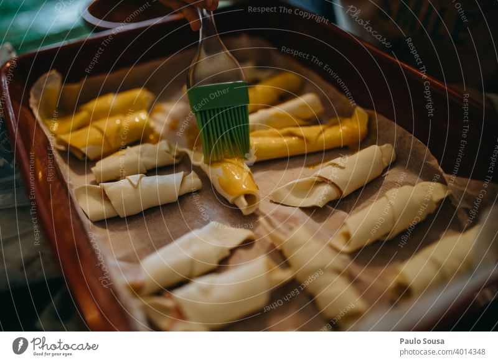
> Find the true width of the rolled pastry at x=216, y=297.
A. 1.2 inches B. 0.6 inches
A. 1.2 inches
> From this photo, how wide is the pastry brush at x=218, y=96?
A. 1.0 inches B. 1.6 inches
B. 1.6 inches
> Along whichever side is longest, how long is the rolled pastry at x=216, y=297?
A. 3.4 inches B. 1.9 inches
A. 3.4 inches
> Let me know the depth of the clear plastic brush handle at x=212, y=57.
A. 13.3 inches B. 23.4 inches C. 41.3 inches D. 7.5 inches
A. 13.3 inches
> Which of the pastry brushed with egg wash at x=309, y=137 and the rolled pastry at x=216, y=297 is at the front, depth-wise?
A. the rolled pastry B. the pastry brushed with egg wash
A. the rolled pastry
